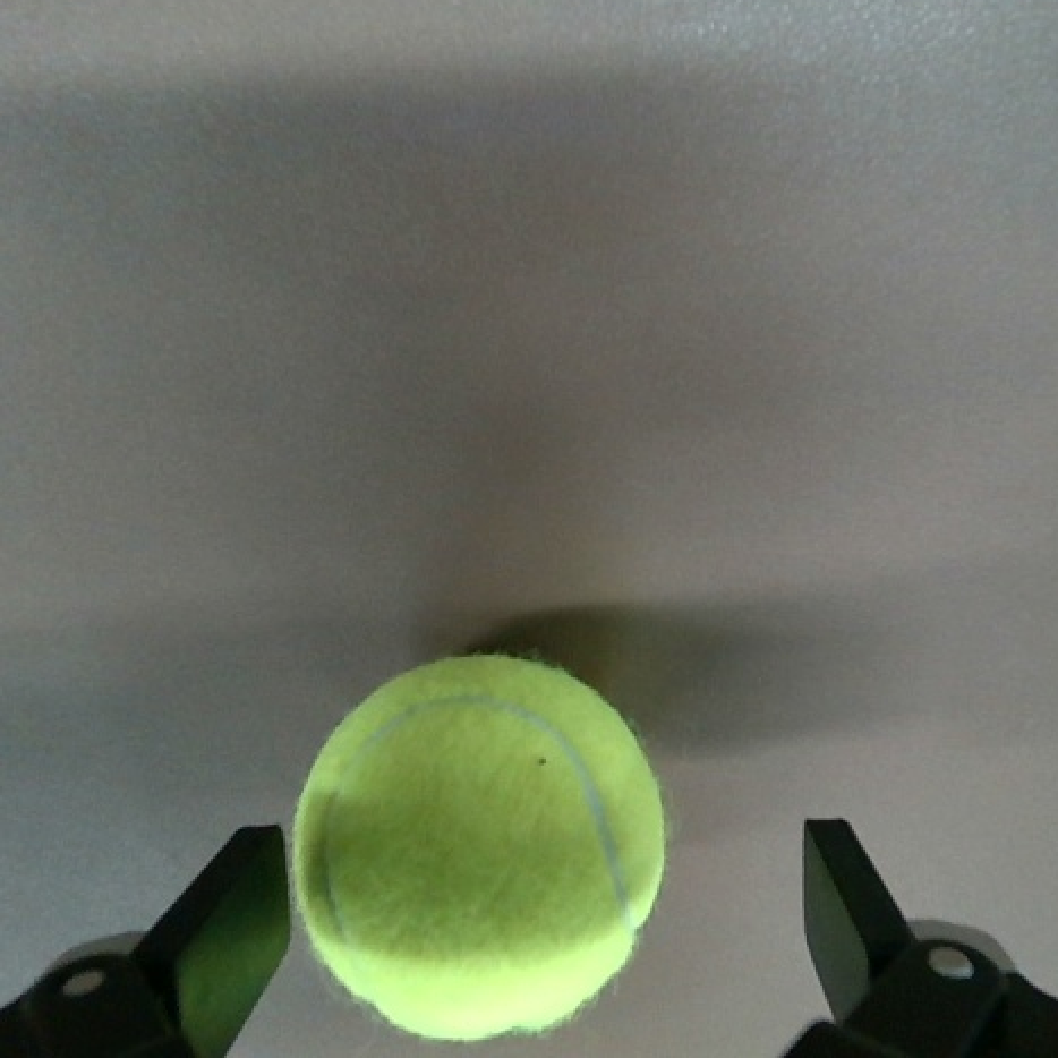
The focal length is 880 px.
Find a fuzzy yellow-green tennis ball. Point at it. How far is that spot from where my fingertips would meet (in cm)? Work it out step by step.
Where the fingertips would meet: at (545, 836), depth ≈ 16.4 cm
Fuzzy yellow-green tennis ball: at (479, 814), depth ≈ 14.1 cm
Ahead = object depth − fingertip depth = 14.1 − 16.4 = -2.3 cm
Right of the fingertips ≈ -0.9 cm
Down from the fingertips ≈ -1.2 cm
Total distance = √(ahead² + right² + down²) = √((-2.3)² + (-0.9)² + (-1.2)²) = 2.7 cm
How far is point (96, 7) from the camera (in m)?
0.137
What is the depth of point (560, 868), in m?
0.141
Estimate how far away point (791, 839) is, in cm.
21.2
